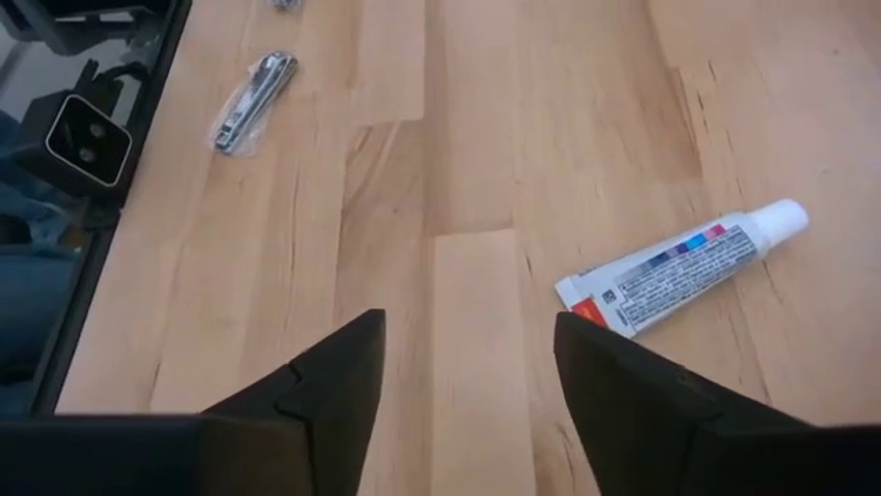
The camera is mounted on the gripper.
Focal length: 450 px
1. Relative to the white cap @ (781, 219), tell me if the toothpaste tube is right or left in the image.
left
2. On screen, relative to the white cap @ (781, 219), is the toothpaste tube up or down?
down
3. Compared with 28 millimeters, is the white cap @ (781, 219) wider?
no
